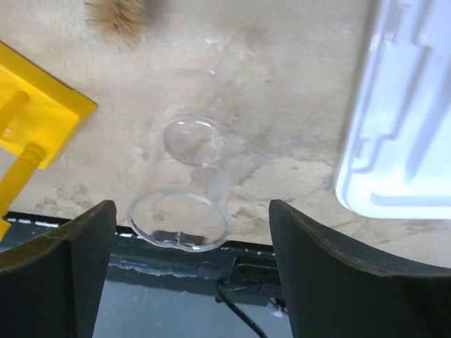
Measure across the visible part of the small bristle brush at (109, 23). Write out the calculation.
Real size ≈ 3.0 cm
Edge pixels: (88, 23), (143, 23)
Size in the image = 143 - 88 = 55 px
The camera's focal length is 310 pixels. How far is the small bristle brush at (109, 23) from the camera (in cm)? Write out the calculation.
Distance = focal length * real size / size in the image = 310 * 3.0 / 55 = 16.9 cm
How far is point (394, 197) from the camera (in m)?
0.210
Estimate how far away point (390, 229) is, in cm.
25.7
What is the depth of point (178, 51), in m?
0.169
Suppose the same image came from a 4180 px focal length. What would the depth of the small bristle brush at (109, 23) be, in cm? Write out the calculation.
Distance = focal length * real size / size in the image = 4180 * 3.0 / 55 = 228.0 cm
